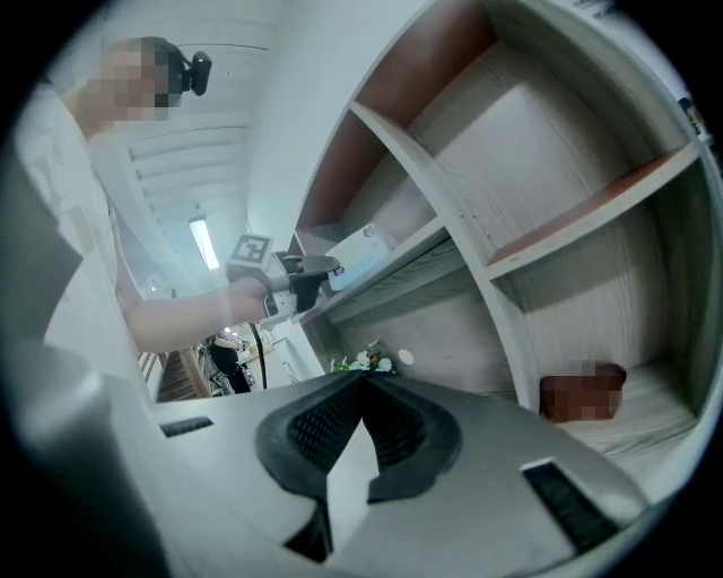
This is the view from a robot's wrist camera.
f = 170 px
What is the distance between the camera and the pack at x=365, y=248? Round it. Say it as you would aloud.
Thirty-one centimetres
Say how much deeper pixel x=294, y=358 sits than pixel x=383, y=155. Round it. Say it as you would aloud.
One hundred fifty-two centimetres
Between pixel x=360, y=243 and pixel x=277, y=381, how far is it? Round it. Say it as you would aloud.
One hundred fifty-seven centimetres
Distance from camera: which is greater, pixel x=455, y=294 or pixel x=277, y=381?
Pixel x=277, y=381
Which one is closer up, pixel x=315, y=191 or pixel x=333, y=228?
Pixel x=315, y=191
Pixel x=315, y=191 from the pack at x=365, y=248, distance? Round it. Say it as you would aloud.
Sixteen centimetres
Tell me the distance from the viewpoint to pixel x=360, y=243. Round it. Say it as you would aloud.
Thirty-two centimetres
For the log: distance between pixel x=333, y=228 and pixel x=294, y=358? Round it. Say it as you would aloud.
One hundred eighty-three centimetres
